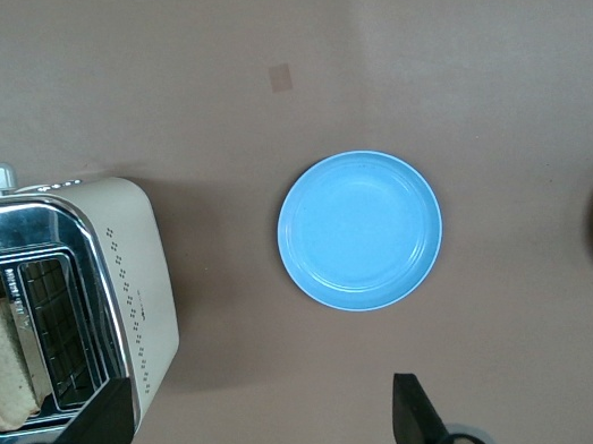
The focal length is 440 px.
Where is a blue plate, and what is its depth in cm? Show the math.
Position in the image: (359, 225)
Edges: (278, 230), (441, 230)
Apparent span = 441 - 278 = 163 px
Real span ≈ 19.8 cm
Distance from the camera = focal length × real span / apparent span = 440 × 19.8 / 163 = 53.4 cm
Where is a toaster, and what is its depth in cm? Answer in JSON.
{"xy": [69, 248], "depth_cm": 36.1}
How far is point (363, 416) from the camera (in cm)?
60.1
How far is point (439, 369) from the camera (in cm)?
59.1
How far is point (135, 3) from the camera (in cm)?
49.6
